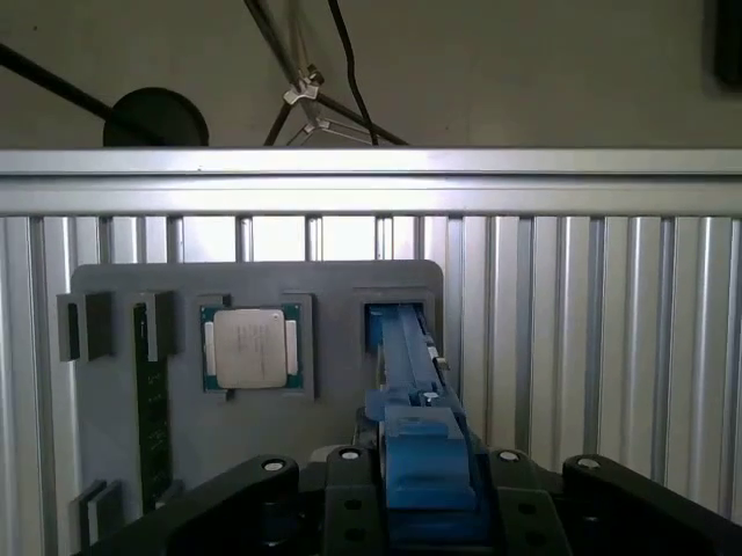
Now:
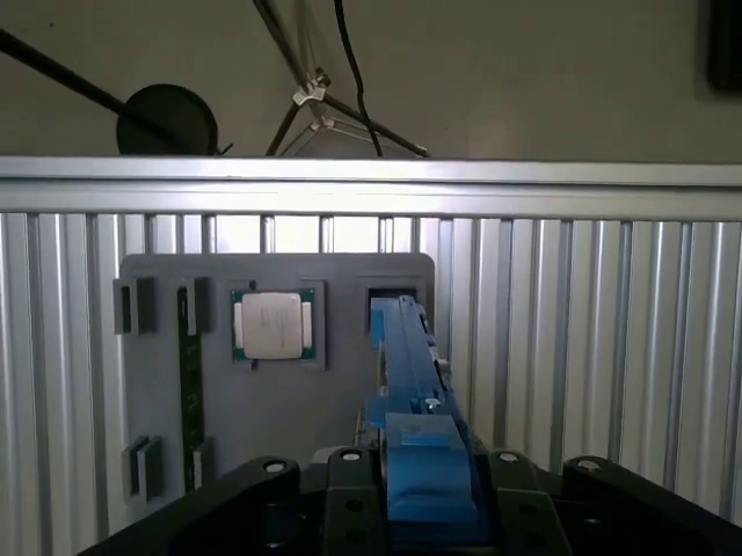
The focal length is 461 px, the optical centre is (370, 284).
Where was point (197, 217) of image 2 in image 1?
[161, 219]
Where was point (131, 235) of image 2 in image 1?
[84, 243]
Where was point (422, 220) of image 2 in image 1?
[427, 219]
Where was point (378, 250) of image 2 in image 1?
[375, 257]
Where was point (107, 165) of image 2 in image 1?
[55, 159]
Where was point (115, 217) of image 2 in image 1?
[64, 220]
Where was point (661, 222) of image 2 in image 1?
[708, 218]
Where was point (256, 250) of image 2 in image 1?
[232, 259]
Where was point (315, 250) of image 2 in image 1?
[302, 258]
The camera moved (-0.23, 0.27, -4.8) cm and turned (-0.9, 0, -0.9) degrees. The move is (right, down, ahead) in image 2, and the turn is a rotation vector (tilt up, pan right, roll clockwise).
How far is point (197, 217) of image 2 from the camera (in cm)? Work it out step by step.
In image 1: (161, 219)
Lens distortion: small
Corrected for the turn = (161, 219) rotated by (0.9, 0, 0.9) degrees = (162, 208)
Disparity in x = 162 − 197 = -35 px
Pixels from centre = 162 − 370 = -208 px
Depth = (focal length × move right − pixels from centre × move ahead) ÷ disparity = (461 × (-0.23) − (-208) × (-4.8)) ÷ (-35) = (-106.03 − 998.4) ÷ (-35) = -1104.43 ÷ (-35) = 31.6 cm
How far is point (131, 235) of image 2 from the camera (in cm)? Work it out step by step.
In image 1: (84, 243)
Lens distortion: small
Corrected for the turn = (84, 243) rotated by (0.9, 0, 0.9) degrees = (84, 231)
Disparity in x = 84 − 131 = -47 px
Pixels from centre = 84 − 370 = -286 px
Depth = (focal length × move right − pixels from centre × move ahead) ÷ disparity = (461 × (-0.23) − (-286) × (-4.8)) ÷ (-47) = (-106.03 − 1372.8) ÷ (-47) = -1478.83 ÷ (-47) = 31.5 cm
